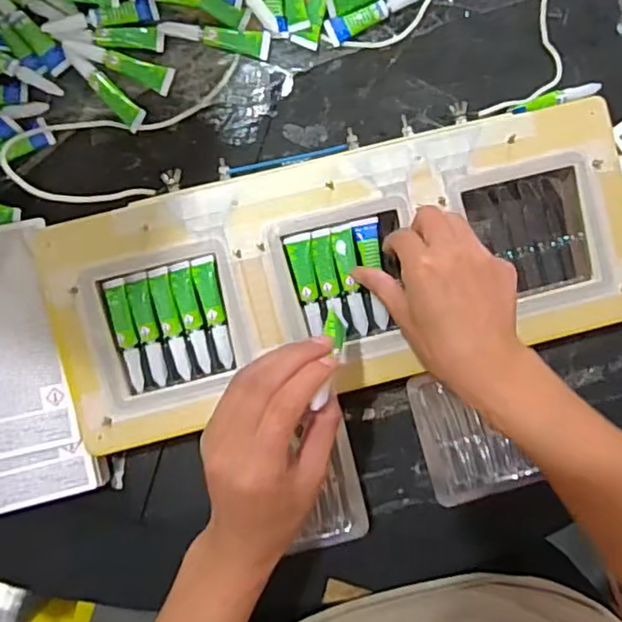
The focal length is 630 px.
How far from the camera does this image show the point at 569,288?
455 mm

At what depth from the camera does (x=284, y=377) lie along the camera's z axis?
1.133 ft

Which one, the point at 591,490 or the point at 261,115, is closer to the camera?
the point at 591,490

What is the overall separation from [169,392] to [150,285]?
7.9 centimetres

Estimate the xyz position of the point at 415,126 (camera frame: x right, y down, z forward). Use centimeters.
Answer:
(8.2, -14.4, 47.5)

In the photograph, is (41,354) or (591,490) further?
(41,354)

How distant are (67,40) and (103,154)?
0.286ft

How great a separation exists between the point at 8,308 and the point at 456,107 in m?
0.36

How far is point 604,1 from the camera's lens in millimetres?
465

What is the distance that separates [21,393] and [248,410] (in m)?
0.22

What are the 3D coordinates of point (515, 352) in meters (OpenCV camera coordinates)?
(0.129, 0.025, 0.385)

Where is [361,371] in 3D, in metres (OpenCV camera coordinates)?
(0.038, 0.044, 0.462)

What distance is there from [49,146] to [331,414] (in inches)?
11.86

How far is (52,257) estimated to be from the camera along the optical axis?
1.504 ft

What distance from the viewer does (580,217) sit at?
0.45m

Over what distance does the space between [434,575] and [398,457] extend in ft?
0.36

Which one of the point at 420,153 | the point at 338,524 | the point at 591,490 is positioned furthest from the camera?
the point at 338,524

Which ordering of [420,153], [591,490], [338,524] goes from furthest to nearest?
[338,524]
[420,153]
[591,490]

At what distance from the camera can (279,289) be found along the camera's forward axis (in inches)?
17.96

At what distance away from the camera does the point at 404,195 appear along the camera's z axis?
1.468 ft

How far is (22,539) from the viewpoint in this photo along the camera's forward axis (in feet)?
1.69

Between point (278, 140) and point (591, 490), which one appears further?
point (278, 140)

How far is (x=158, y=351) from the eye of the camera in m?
0.47
